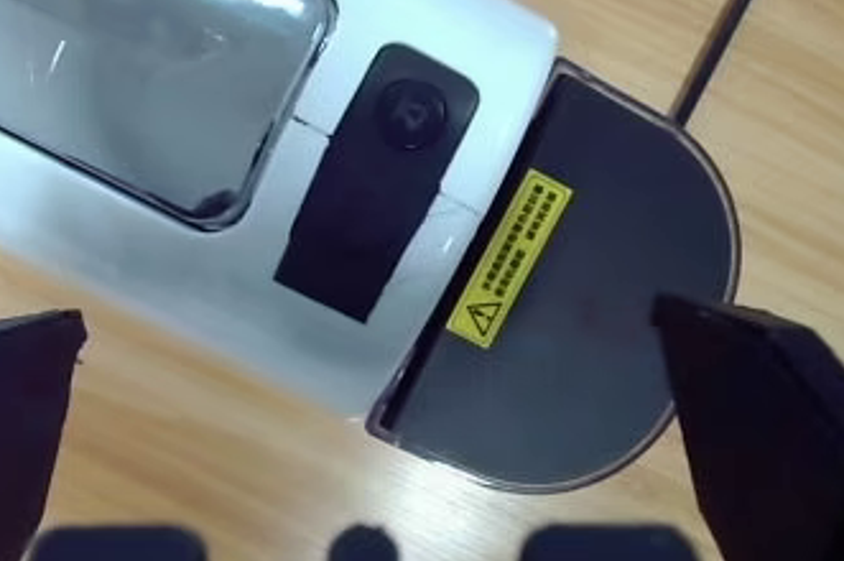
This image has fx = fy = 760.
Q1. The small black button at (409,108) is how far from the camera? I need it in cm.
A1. 13.4cm

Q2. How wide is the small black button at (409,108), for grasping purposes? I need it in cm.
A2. 1.2cm

